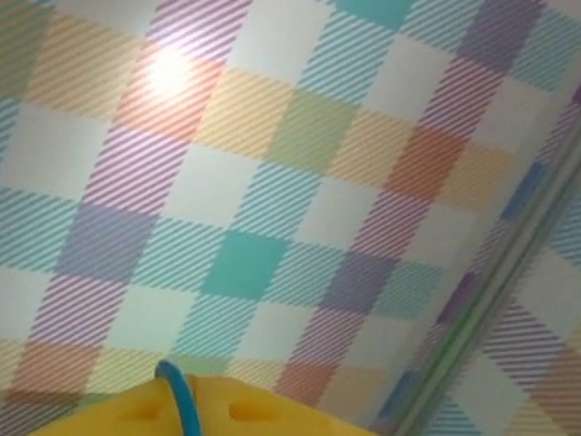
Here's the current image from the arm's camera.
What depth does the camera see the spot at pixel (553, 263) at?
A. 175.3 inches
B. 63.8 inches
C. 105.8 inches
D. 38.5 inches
D
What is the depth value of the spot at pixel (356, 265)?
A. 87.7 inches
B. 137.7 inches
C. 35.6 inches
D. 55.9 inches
C
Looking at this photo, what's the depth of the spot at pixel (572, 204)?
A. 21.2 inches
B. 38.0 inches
B
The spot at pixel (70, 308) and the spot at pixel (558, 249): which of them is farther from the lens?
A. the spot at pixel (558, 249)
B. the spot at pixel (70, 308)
A
